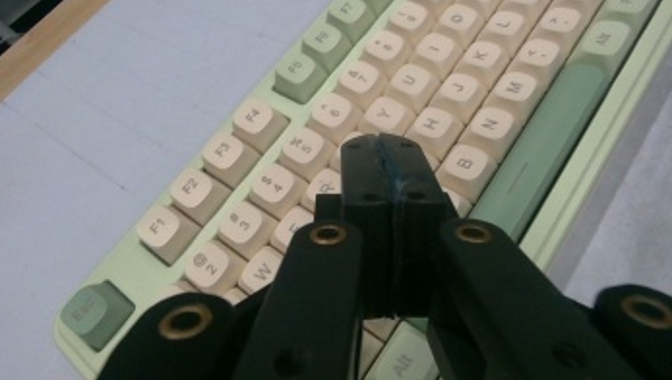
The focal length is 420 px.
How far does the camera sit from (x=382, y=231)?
0.090m

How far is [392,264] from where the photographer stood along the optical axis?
0.298ft

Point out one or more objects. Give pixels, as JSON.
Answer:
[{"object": "letter keys", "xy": [428, 53]}]

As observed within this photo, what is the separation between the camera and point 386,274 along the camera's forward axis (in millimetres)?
91

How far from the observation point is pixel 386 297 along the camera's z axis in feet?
0.302

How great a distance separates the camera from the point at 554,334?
54 millimetres

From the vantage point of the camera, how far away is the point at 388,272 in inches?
3.59

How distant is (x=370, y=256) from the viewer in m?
0.091

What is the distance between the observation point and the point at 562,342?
0.052 meters
